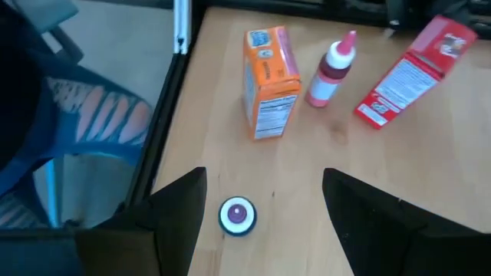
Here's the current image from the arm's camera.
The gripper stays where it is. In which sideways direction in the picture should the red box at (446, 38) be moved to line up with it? left
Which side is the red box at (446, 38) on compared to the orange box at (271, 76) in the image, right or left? right
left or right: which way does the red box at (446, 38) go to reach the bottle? left
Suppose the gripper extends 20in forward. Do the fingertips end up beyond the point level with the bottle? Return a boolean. true
